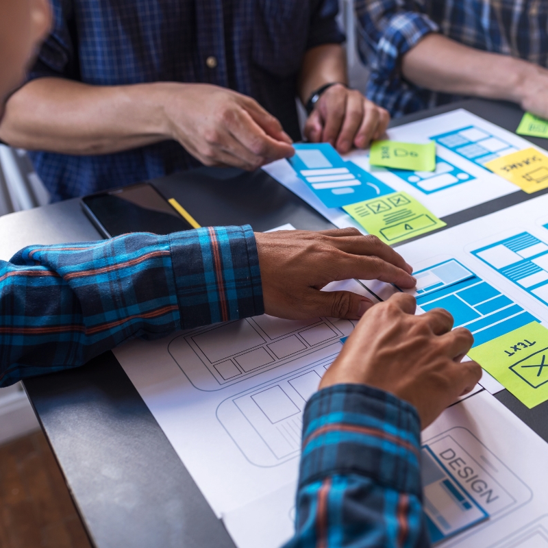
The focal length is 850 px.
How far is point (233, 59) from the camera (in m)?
0.990
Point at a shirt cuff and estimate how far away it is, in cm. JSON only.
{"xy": [361, 437], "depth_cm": 47.9}
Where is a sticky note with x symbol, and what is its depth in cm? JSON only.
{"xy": [533, 363], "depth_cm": 58.1}
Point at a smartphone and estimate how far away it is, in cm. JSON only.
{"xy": [133, 211], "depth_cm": 72.9}
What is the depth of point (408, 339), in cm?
54.3
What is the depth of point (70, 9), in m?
0.851
